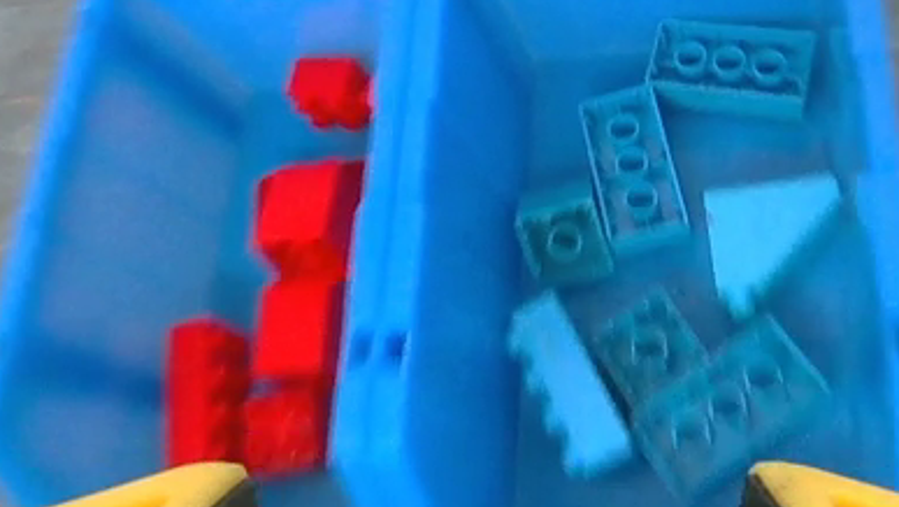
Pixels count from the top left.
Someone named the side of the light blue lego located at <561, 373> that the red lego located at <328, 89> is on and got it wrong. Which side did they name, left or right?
right
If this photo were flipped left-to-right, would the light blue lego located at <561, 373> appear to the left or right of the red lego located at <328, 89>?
left
